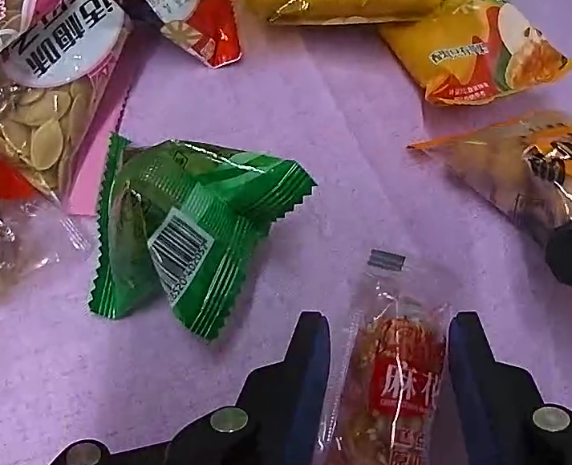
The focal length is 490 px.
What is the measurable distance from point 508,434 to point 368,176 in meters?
0.105

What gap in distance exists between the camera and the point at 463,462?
0.121m

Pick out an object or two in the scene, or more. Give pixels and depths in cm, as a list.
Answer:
- purple tablecloth [200,377]: 12.4 cm
- red label [396,381]: 11.2 cm
- green packet [195,228]: 10.7 cm
- peanut packet [548,173]: 12.9 cm

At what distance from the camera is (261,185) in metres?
0.111

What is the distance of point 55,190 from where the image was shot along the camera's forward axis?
0.134 m

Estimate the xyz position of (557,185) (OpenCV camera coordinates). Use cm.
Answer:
(7.8, -1.3, 12.7)

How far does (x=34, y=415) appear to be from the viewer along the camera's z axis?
11.1cm

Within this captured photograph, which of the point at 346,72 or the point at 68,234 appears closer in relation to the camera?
the point at 68,234

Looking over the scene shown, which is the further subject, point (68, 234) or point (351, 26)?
point (351, 26)

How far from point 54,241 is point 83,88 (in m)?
0.045

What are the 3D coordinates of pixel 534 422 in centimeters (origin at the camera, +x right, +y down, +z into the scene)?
(4.0, 3.3, 7.1)

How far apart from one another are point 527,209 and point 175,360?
0.371 feet

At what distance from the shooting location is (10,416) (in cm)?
11.0

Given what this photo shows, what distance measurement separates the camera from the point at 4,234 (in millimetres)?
116

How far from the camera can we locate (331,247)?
0.485ft

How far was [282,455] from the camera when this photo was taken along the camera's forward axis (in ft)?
0.248

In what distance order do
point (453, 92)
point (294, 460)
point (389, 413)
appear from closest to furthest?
point (294, 460), point (389, 413), point (453, 92)

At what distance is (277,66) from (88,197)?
0.283ft
